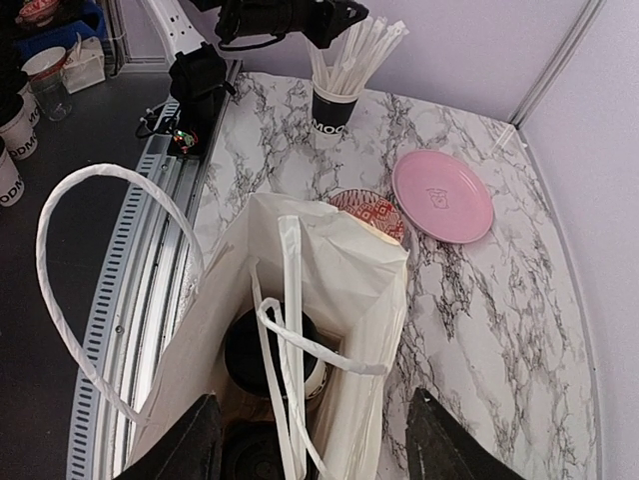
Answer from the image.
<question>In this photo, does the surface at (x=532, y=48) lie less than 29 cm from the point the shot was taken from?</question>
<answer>No</answer>
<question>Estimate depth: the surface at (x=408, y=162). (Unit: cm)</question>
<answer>Approx. 60.0 cm</answer>
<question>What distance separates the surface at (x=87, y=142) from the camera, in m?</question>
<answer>Approx. 0.542 m</answer>
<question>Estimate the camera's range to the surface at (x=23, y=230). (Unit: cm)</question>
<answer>Approx. 43.7 cm</answer>
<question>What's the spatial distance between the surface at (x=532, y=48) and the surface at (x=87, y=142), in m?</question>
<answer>Approx. 0.983 m</answer>
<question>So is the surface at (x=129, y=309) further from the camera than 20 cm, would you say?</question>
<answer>Yes</answer>
